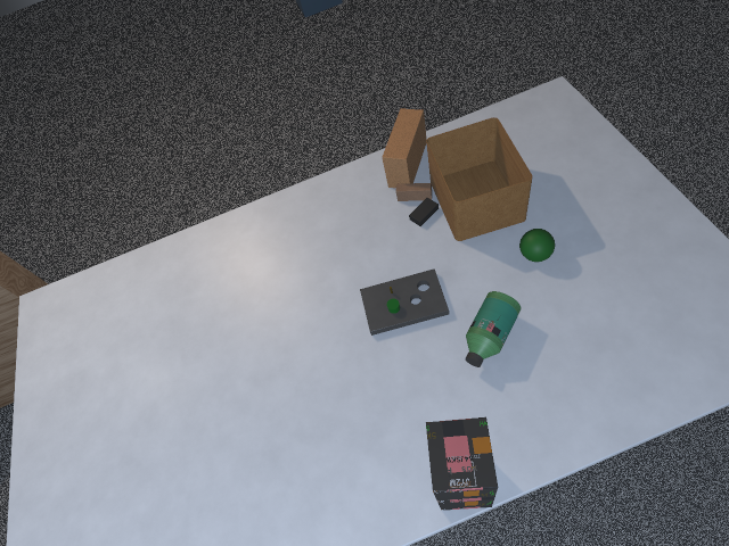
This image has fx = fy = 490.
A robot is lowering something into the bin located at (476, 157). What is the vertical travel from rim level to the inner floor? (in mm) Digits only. 130
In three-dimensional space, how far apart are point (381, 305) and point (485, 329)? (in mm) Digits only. 219
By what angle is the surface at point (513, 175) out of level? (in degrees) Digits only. 90
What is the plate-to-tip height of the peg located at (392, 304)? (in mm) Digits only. 17
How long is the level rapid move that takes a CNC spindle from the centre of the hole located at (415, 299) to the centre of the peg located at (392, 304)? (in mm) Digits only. 46
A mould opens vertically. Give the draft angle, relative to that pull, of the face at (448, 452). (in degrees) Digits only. 90
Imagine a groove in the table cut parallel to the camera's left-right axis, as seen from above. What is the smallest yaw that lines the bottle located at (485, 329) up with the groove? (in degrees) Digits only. 58
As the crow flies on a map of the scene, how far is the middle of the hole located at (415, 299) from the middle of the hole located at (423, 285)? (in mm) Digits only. 34
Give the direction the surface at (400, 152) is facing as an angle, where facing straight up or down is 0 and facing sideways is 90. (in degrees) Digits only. 2
